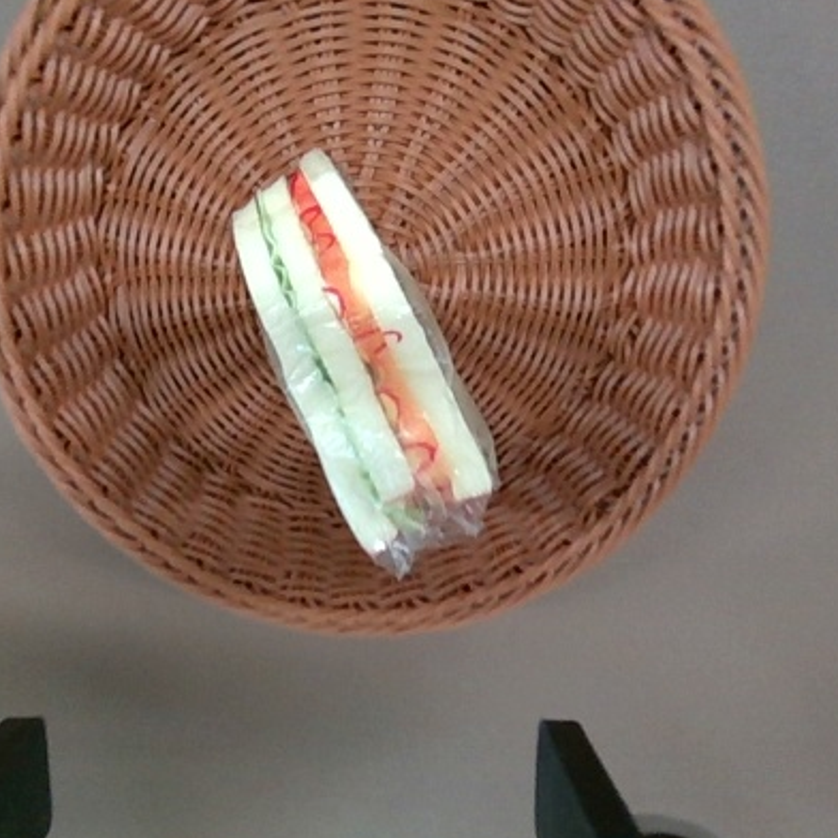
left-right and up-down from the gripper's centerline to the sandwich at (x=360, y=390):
right 0 inches / up 2 inches
